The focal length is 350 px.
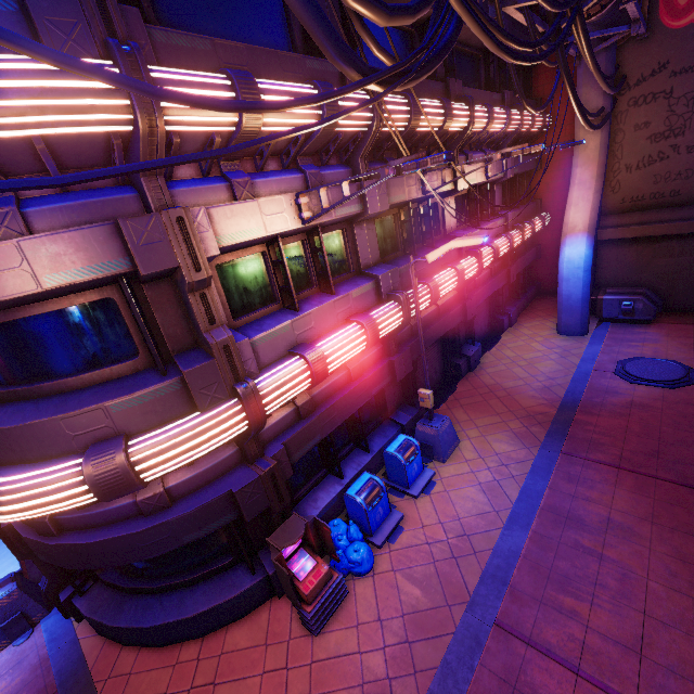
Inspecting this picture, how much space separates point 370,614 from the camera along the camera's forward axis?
22.0 ft

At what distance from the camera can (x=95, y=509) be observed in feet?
19.7

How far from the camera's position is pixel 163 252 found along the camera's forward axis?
4871 mm

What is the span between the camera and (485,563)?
23.5 feet

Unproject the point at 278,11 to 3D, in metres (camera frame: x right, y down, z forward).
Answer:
(-1.38, -6.74, 6.96)

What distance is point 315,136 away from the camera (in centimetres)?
679

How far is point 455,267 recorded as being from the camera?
37.2 feet

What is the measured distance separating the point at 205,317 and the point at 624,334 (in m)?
16.6

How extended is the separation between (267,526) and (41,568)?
4904mm

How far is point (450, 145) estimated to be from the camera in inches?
453

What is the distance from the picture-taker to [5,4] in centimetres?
369

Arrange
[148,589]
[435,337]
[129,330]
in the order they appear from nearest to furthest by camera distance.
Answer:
[129,330], [148,589], [435,337]

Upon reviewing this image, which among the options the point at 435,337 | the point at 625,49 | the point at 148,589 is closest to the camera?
the point at 148,589

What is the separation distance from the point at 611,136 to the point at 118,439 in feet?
67.1

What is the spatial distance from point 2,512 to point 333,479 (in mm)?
6326

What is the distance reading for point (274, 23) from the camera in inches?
273

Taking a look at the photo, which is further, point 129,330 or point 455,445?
point 455,445

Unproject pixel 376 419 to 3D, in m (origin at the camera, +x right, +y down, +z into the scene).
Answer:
(0.94, 2.28, 10.97)

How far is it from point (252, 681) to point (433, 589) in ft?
11.9

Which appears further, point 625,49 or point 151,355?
point 625,49

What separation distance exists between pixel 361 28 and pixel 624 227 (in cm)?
1653

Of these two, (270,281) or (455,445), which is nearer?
(270,281)

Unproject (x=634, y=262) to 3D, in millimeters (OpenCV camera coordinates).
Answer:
(13055, -3811, 15734)
